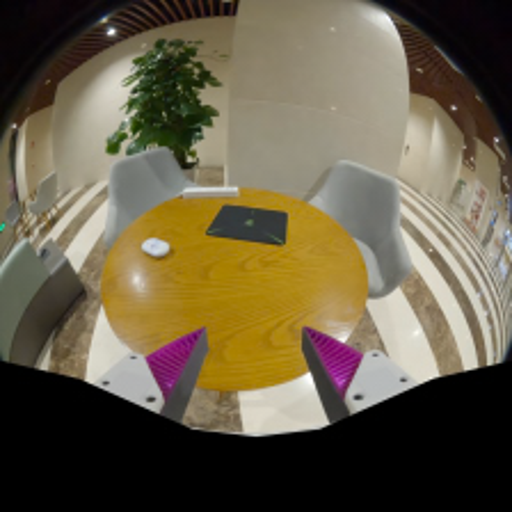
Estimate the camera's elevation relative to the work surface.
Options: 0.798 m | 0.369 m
0.369 m
